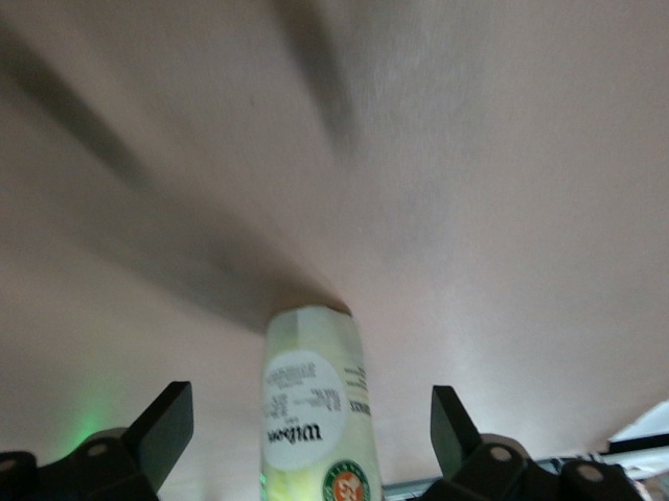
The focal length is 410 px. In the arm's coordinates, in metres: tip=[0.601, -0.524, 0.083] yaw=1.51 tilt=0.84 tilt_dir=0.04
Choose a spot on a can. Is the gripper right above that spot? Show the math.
Can: pixel (314, 419)
Spot straight below the gripper: (297, 237)
Gap right in the image ≈ -0.003 m
Gap up in the image ≈ -0.086 m
Image right, in the arm's axes = (cos(yaw), sin(yaw)) = (cos(1.51), sin(1.51)) = (0.061, 0.998)
Image up, in the arm's axes = (-sin(yaw), cos(yaw)) = (-0.998, 0.061)
Move = gap right × image right + gap up × image up = -0.003 × (0.061, 0.998) + (-0.086) × (-0.998, 0.061) = (0.086, -0.008) m
New position = tip + move = (0.601, -0.524) + (0.086, -0.008) = (0.687, -0.532) m
Distance to move = √(0.086² + (-0.008)²) = 0.086 m
Lined up (within 0.02 m)? 0.086 ≥ 0.02, so no
